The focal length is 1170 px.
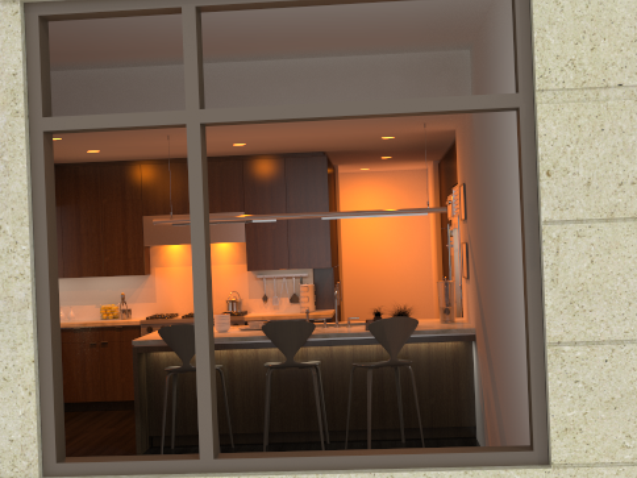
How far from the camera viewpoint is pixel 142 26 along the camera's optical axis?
7189 mm

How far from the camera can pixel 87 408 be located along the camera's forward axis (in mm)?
12054

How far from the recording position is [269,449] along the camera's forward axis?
929 centimetres

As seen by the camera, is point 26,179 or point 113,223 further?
point 113,223

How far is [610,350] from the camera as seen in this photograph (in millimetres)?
5130

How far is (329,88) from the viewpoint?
8648 millimetres

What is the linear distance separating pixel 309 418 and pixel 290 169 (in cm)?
348

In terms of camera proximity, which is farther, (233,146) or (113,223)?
(113,223)

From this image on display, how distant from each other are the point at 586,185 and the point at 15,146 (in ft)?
8.48

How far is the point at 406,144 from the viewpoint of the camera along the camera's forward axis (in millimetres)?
11741

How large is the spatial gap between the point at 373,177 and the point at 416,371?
22.3ft

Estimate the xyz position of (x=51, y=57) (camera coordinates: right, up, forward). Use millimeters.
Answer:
(-1862, 1269, 8139)

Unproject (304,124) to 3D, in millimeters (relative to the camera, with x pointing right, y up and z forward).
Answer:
(-112, 926, 9438)

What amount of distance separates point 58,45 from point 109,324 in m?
4.76

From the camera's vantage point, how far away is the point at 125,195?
12285mm

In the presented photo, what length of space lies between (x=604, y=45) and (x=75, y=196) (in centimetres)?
814

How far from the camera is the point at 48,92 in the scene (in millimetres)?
5496

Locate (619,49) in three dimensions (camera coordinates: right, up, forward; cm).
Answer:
(132, 83, 513)

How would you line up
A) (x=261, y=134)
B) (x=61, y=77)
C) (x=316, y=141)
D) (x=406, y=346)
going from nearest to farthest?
(x=61, y=77), (x=406, y=346), (x=261, y=134), (x=316, y=141)

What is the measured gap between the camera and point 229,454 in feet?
17.8

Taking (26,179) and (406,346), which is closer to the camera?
(26,179)

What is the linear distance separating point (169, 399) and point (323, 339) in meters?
1.41

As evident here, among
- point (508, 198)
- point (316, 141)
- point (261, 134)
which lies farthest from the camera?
point (316, 141)
